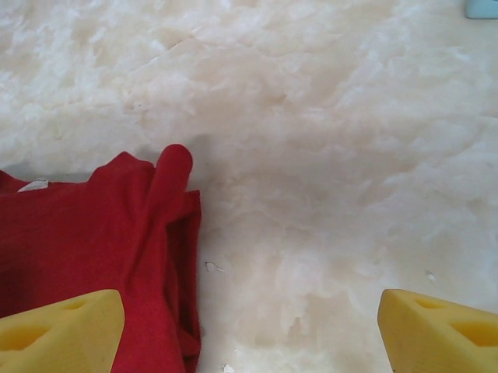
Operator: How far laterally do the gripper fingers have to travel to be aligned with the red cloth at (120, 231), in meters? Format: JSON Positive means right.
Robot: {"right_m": -0.083}
